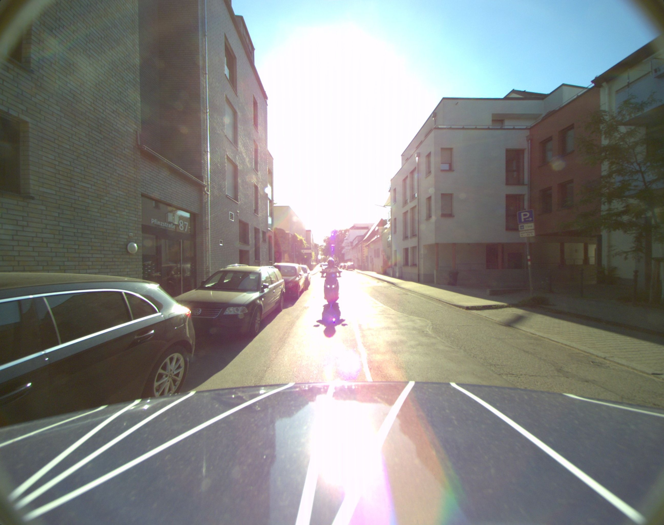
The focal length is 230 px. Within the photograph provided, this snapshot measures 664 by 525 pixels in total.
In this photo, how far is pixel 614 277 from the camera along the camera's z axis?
10626 millimetres

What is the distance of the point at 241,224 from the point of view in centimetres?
1351

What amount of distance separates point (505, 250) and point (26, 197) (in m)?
21.8

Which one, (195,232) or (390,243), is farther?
(390,243)

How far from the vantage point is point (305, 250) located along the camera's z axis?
3430 centimetres

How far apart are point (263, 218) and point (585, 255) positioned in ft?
73.3

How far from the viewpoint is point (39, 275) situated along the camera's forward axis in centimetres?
400

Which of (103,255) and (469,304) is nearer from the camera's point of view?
(103,255)

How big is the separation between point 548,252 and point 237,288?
21203 mm

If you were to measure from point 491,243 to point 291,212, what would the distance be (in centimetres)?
2402

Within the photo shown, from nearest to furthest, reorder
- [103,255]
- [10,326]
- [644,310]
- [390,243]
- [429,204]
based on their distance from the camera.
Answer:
[10,326]
[103,255]
[644,310]
[429,204]
[390,243]

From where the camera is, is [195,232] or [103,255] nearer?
[103,255]

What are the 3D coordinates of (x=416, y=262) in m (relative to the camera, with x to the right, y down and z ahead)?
(6.57, -0.17, 18.37)

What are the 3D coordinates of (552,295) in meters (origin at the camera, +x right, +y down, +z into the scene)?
(8.73, 1.22, 9.29)

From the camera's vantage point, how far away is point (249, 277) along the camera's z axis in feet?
20.0

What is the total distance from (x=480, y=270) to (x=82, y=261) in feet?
64.8

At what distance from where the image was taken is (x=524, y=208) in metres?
15.3

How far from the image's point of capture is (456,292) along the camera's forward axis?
474 inches

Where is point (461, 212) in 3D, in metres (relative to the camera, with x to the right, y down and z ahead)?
(8.14, -3.34, 14.82)

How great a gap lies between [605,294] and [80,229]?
1632 cm

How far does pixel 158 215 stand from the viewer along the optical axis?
362 inches

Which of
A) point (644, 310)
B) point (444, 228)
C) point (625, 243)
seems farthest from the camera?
point (444, 228)

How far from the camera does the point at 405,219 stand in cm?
2061
